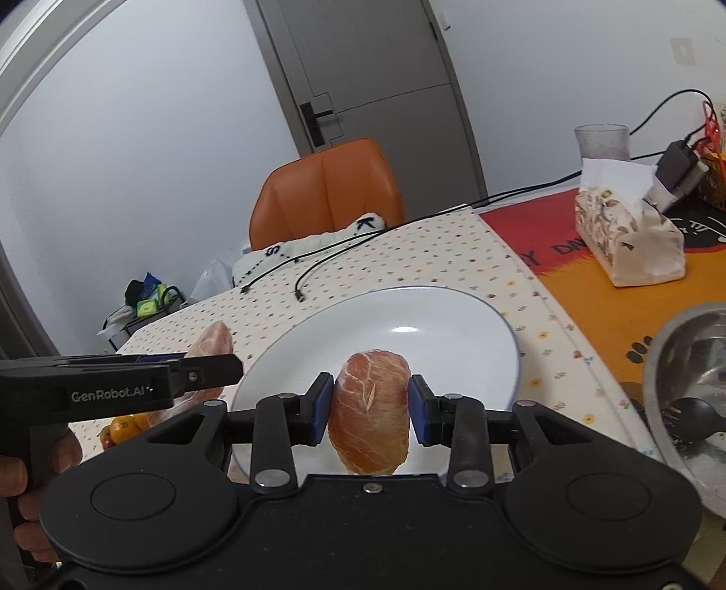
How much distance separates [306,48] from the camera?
50.92 inches

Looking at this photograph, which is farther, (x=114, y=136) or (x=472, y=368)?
(x=114, y=136)

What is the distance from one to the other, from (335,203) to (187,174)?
1.174 metres

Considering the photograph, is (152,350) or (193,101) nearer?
(152,350)

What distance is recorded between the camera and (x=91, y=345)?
6.457ft

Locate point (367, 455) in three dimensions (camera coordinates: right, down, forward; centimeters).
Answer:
(-0.2, 5.5, 11.2)

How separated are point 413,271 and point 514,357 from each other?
0.776 feet

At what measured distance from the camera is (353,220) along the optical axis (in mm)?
885

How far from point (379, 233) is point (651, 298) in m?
0.430

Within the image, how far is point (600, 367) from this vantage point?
18.7 centimetres

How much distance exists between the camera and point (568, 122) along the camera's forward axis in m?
0.767

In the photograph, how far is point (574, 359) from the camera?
20.4 cm

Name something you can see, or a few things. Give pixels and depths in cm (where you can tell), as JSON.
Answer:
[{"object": "plate", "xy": [454, 318], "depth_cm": 25.6}, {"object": "metal bowl", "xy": [681, 377]}]

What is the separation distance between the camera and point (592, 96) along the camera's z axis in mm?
608

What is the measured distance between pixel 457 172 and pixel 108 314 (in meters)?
2.450

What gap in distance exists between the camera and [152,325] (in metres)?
0.584

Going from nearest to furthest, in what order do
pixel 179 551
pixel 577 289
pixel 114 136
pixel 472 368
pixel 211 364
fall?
1. pixel 179 551
2. pixel 211 364
3. pixel 472 368
4. pixel 577 289
5. pixel 114 136

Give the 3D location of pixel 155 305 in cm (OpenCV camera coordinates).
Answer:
(-124.5, 2.7, 165.0)
